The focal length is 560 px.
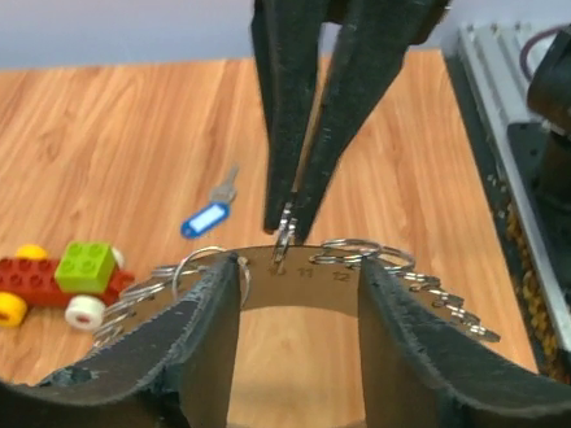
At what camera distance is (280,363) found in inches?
15.53

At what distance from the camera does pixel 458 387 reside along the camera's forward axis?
7.2 cm

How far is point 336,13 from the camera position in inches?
5.51

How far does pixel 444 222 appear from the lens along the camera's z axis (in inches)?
18.69

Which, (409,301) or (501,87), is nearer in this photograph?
(409,301)

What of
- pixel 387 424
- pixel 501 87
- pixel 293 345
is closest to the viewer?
pixel 387 424

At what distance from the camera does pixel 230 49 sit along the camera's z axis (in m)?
0.756

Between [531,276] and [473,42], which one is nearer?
[531,276]

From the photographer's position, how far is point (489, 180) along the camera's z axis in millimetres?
523

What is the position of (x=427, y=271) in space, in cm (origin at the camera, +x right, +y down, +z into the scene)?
(11.2, 4.5, 43.9)

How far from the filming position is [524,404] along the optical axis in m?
0.063

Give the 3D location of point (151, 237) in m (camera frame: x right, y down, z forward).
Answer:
(-0.115, 0.020, 0.490)

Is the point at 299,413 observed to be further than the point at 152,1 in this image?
No

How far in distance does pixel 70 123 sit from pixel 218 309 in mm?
572

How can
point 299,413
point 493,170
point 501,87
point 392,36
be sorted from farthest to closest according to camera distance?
point 501,87 > point 493,170 > point 299,413 > point 392,36

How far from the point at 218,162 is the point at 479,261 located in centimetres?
26.2

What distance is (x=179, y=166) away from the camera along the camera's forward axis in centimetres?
55.4

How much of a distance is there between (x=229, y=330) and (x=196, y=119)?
20.03 inches

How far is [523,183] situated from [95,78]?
502 mm

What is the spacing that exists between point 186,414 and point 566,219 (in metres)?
0.451

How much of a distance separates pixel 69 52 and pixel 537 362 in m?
0.690

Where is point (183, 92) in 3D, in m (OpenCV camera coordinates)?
(-0.117, -0.140, 0.648)

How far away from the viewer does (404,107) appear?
1.953ft
